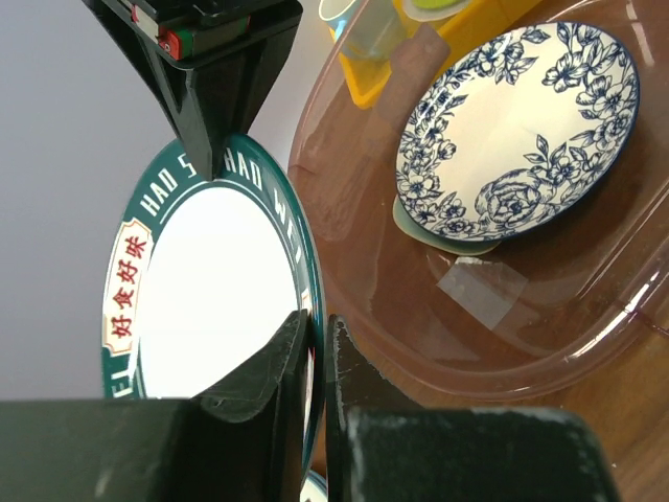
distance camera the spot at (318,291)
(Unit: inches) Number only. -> 5.7
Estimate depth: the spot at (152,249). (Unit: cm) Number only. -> 23.5
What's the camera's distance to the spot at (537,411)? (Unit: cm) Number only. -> 3.3
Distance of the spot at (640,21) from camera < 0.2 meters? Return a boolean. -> false
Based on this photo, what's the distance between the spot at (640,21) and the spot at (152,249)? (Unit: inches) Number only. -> 17.5
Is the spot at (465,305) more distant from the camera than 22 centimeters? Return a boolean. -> true
